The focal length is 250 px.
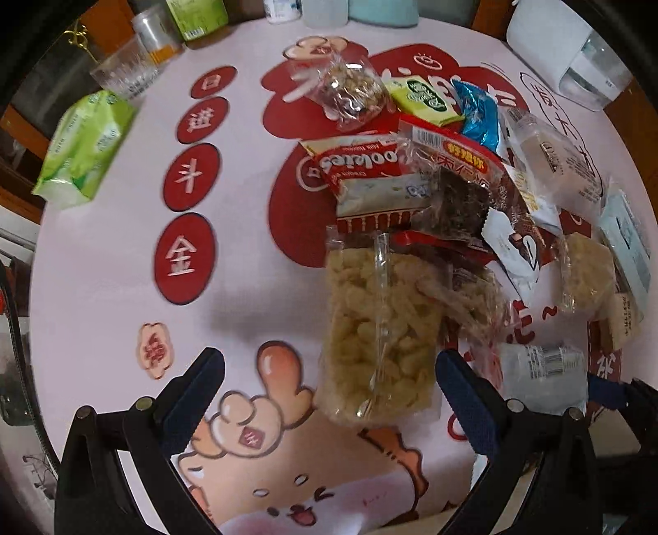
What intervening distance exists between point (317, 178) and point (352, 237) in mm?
60

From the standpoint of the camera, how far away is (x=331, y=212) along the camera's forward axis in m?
0.15

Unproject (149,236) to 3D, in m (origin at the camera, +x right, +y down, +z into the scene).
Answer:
(-0.133, -0.031, 0.154)

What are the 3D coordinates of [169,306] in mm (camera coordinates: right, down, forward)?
(-105, 18, 144)

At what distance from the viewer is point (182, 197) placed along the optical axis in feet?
0.52

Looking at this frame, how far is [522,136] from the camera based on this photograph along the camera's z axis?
12.9 cm

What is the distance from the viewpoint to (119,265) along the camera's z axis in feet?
0.49

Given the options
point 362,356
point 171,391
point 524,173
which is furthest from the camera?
point 524,173

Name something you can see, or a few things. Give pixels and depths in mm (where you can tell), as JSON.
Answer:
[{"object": "puff bag", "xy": [378, 329], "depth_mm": 109}, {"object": "table", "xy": [103, 296]}]

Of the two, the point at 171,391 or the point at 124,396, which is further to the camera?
the point at 124,396

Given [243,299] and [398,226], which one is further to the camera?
[243,299]

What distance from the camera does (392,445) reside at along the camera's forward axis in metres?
0.12

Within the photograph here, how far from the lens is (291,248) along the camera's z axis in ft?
0.49

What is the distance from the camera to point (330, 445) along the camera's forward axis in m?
0.13

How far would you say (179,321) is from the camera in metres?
0.14

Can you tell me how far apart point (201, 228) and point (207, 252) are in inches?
0.74

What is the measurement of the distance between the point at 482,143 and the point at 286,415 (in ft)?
0.78

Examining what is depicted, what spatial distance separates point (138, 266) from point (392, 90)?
0.24 m
